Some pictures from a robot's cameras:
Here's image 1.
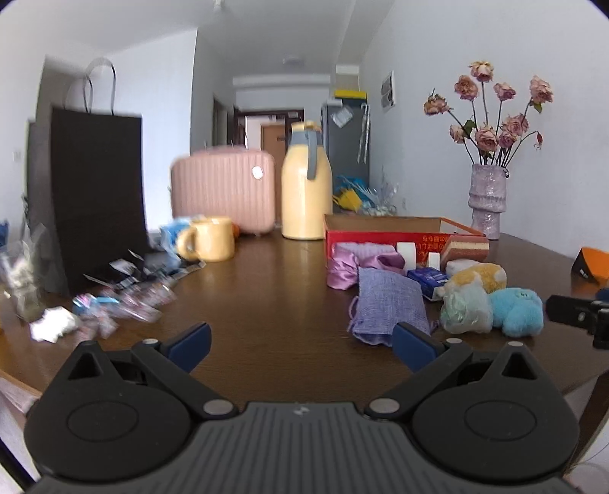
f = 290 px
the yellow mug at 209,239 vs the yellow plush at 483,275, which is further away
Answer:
The yellow mug
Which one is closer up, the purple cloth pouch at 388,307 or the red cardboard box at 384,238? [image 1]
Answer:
The purple cloth pouch
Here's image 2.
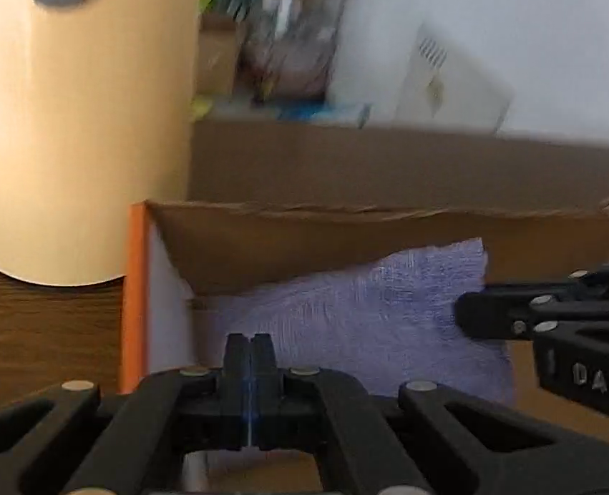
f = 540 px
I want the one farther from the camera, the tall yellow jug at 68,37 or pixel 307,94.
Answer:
Pixel 307,94
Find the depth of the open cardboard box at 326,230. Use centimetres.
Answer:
26.5cm
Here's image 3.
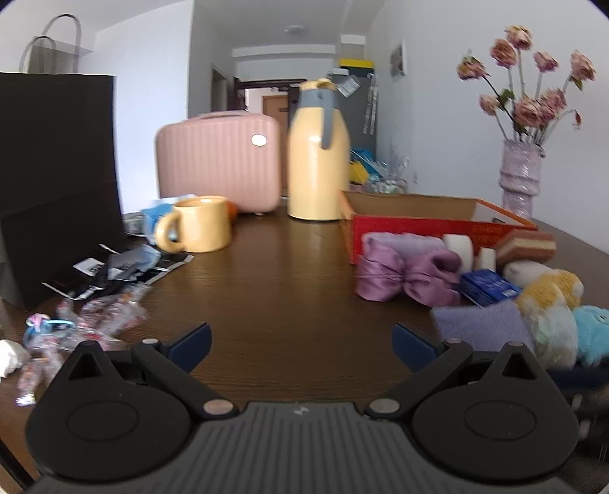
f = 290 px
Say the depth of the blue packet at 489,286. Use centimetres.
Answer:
27.0cm
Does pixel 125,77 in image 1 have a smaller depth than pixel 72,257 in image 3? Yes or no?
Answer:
No
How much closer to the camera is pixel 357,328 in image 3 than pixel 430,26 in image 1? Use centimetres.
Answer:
99.6cm
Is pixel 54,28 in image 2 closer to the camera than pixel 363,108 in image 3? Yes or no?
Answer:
Yes
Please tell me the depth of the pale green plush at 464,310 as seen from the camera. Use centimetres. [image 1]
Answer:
27.5cm
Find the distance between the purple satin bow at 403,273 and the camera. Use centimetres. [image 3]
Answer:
29.0cm
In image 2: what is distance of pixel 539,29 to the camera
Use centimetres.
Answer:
97.0cm
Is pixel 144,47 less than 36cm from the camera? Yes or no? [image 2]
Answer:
Yes
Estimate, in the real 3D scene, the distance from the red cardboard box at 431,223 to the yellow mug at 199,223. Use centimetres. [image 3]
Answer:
34.7cm
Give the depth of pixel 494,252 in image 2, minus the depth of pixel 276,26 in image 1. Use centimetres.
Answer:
-217.4cm
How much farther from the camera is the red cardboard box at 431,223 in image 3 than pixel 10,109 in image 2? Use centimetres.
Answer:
16.2cm
